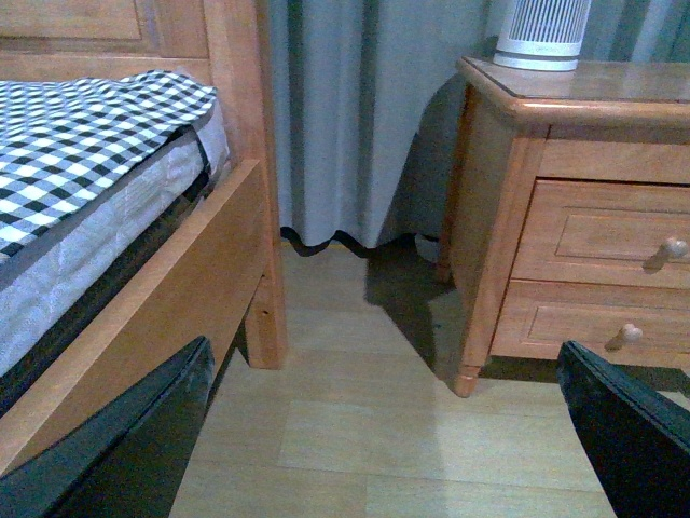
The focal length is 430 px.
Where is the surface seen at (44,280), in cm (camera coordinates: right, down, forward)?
(-17.2, 0.8, 24.4)

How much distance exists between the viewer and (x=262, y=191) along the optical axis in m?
0.572

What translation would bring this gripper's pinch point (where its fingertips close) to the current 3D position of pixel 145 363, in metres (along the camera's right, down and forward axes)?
(-0.146, 0.046, 0.192)

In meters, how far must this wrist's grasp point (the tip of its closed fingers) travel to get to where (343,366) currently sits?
0.686

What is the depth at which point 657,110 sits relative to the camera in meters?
0.445

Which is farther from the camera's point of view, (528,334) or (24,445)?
(528,334)

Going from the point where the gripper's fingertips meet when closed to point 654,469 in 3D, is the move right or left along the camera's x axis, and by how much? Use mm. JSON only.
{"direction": "right", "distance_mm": 44}

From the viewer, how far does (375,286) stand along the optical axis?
0.977m

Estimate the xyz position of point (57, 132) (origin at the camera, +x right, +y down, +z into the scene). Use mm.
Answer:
(-213, -99, 317)

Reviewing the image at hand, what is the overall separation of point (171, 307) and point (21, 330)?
0.370 feet

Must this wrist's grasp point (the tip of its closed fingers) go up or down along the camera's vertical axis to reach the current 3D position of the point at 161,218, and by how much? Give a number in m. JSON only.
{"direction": "up", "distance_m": 0.063}

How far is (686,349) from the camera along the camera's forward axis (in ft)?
1.987

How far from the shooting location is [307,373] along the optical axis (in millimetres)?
752

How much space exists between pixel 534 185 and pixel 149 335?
1.433 ft

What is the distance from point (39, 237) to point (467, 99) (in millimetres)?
704

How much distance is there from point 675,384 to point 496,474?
36.7 cm

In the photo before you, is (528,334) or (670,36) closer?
(528,334)

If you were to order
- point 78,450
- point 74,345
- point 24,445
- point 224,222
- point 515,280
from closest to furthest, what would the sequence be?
point 78,450
point 24,445
point 74,345
point 224,222
point 515,280

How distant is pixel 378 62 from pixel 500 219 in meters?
0.481

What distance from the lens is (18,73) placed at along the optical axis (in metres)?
0.532

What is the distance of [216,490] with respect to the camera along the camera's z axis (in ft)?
1.883

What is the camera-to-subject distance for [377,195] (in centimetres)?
100.4

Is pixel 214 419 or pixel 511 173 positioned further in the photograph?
pixel 214 419

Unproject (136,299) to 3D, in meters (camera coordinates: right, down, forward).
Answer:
(-0.144, 0.024, 0.296)

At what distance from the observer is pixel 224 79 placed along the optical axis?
0.498 m

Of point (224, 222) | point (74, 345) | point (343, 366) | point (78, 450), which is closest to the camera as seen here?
point (78, 450)

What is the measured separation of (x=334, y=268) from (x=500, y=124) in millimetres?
578
